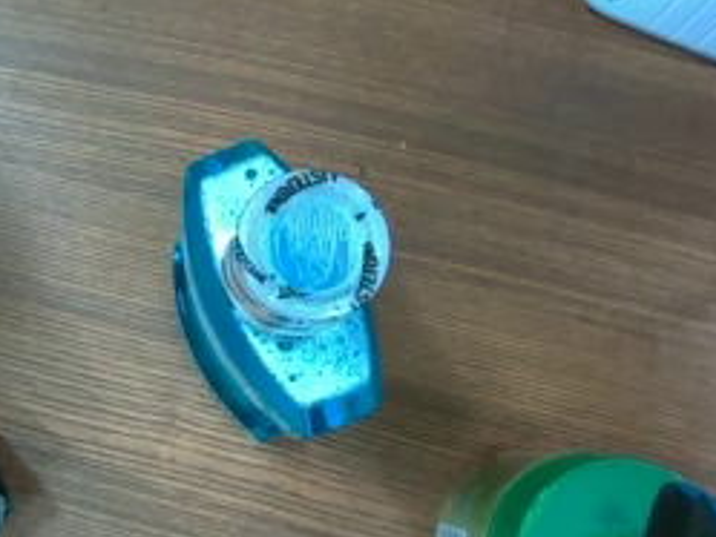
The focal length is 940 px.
### Distance between the point at [136, 190] and the point at [320, 55] please
Measure in meters. Leave out the unit.
0.095

### I'm trying to figure out if the point at [510, 466] or the point at [320, 55] is closer to the camera. Which?
point at [510, 466]

### Under 0.9 metres from the camera, the point at [136, 190]? Answer yes or no.
Yes

### The point at [306, 343] — depth (meters)? Leave out the unit.
0.223

### Tell me the distance from the viewpoint to the point at [590, 133]. Measure in meters. Leave out the unit.
0.400

### Depth to the point at [401, 446], please. Measure in meters. Leave out the unit.
0.361

### Measure how far the point at [510, 466] and the point at [102, 348] are from each other. Measure in meters. Leave out the unit.
0.150

### Is the point at [102, 348] in excess of 0.2 metres from the lens? Answer yes or no.
Yes

